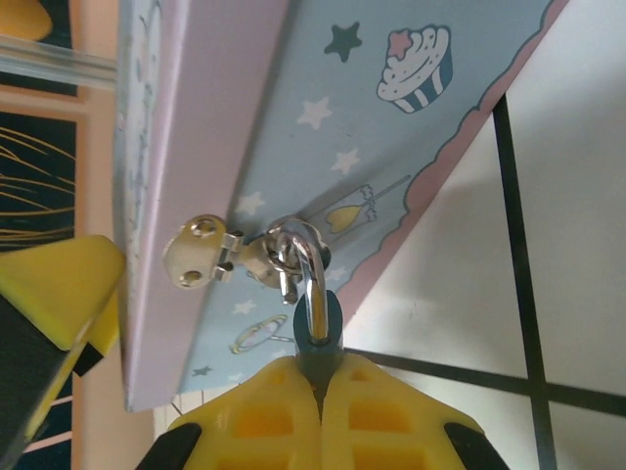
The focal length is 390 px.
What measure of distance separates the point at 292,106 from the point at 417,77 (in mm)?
26

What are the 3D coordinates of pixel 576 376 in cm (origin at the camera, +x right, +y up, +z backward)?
(5.3, -2.8, -7.7)

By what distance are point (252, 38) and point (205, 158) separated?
2.2cm

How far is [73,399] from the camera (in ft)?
1.96

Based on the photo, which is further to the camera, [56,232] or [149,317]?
[56,232]

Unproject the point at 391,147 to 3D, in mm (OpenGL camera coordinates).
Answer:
(18, 20, -86)

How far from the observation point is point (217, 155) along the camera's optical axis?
0.230ft

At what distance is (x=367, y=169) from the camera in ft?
0.29

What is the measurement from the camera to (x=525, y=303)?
0.09 m

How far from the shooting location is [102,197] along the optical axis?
66.1cm

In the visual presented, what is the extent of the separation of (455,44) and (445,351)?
0.08 m

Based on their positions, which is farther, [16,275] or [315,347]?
[16,275]

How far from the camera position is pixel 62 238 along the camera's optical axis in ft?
2.05

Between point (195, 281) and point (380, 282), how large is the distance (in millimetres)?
63

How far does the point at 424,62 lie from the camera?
0.07 meters

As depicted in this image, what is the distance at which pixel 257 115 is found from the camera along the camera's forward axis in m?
0.07

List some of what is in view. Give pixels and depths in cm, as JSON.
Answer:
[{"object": "padlock", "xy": [318, 328], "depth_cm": 8.3}]

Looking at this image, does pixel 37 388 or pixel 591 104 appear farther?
pixel 37 388
